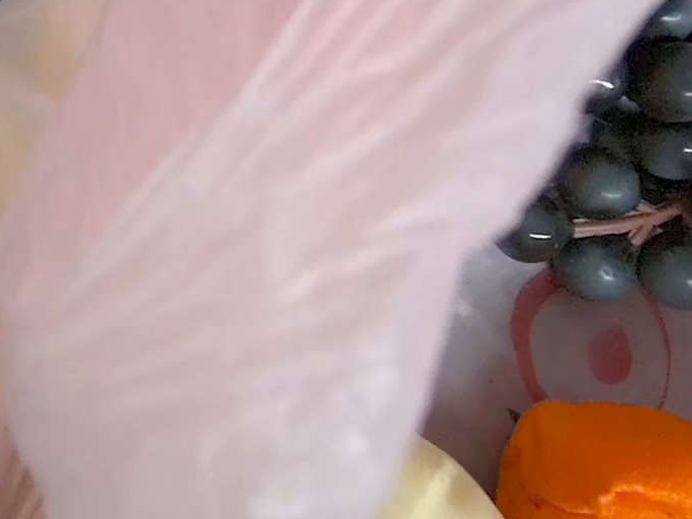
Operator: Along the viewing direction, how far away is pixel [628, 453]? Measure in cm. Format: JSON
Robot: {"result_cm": 17.5}
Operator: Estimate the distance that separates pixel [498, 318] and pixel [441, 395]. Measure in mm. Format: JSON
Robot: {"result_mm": 26}
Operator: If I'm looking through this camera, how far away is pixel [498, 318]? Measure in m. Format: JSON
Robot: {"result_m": 0.214}
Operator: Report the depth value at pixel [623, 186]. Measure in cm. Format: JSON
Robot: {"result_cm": 19.8}
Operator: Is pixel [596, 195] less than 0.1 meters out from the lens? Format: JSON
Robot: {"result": false}
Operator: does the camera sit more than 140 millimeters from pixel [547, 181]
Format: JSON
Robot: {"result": true}
